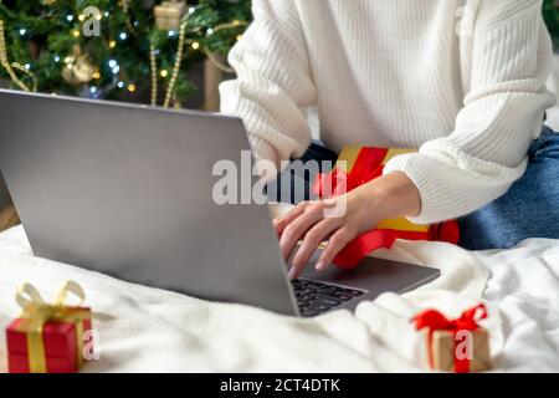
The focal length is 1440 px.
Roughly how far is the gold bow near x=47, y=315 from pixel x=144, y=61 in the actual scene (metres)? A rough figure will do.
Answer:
1.71 m
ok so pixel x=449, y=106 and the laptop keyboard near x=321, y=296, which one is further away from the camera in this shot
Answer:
pixel x=449, y=106
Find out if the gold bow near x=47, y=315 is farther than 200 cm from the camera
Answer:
nope
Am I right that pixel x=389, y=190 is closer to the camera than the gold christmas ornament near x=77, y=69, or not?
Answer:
yep
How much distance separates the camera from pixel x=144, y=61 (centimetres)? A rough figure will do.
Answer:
303 cm
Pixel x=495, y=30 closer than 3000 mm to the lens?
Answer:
yep
